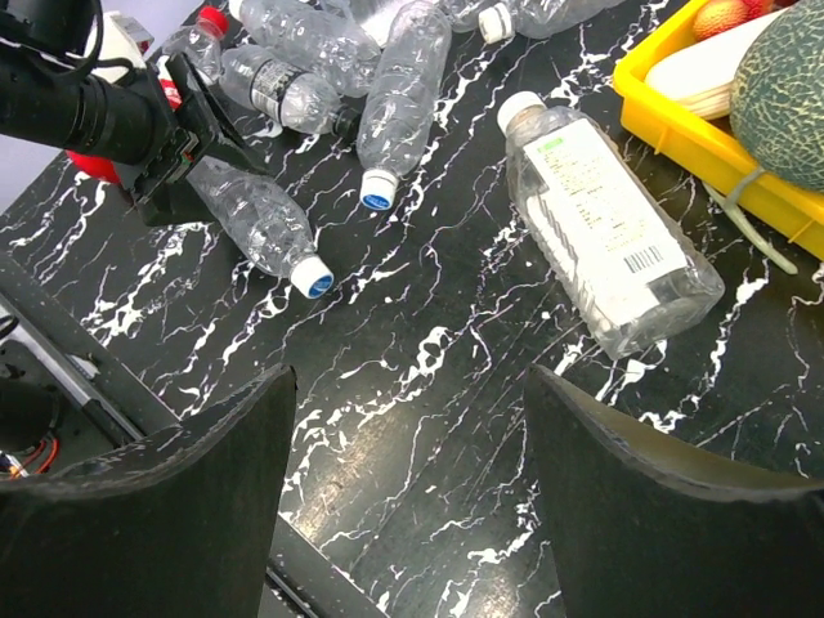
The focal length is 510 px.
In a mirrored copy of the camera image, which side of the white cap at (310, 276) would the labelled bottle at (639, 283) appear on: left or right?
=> left
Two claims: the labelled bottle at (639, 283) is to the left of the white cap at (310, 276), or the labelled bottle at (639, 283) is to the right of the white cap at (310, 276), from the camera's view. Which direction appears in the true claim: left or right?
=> right
